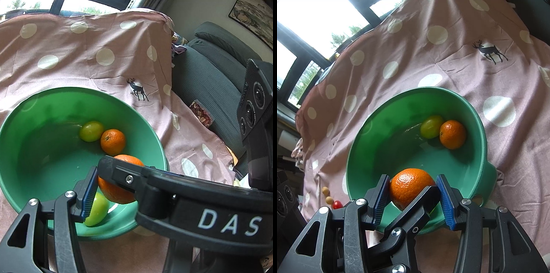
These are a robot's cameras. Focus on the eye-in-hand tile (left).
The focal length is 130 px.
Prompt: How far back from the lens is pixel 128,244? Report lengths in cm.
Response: About 12.9 centimetres from the camera.

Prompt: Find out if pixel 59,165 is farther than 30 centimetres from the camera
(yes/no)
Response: no

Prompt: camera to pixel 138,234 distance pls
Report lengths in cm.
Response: Roughly 14.3 centimetres from the viewpoint.

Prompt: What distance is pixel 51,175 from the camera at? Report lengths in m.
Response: Maybe 0.144 metres.

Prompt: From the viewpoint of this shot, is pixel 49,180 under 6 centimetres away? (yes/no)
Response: no

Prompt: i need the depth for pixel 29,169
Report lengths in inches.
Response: 4.9 inches.

